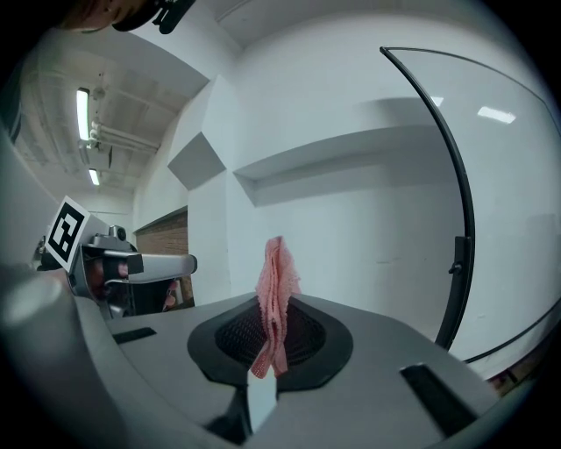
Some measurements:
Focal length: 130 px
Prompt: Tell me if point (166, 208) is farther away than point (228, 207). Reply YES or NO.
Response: YES

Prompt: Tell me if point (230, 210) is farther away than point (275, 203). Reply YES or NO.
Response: NO

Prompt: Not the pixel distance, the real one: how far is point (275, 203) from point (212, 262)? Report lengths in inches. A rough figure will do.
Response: approx 16 inches

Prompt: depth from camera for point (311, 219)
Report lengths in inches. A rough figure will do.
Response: Maybe 22 inches.

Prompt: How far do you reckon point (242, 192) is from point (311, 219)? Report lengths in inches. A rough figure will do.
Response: About 14 inches, straight-line.

